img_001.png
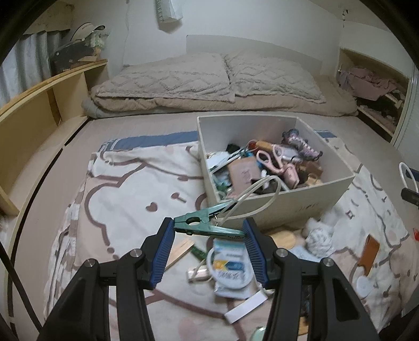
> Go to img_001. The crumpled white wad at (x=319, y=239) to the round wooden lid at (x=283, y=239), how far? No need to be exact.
7 centimetres
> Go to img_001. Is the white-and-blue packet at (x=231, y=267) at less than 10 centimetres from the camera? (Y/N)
N
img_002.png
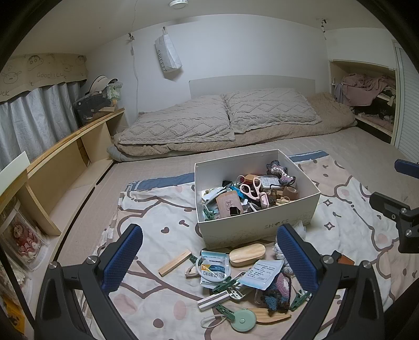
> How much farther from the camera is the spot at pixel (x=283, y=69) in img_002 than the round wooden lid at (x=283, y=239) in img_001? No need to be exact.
83 centimetres
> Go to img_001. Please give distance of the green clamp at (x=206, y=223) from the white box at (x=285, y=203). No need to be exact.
17 centimetres
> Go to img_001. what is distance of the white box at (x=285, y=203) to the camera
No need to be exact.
23 centimetres
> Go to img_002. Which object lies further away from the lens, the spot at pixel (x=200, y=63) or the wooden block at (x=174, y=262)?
the spot at pixel (x=200, y=63)
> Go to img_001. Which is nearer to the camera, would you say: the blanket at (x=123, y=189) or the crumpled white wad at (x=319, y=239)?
the crumpled white wad
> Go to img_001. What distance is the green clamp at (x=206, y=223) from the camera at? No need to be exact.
11 centimetres
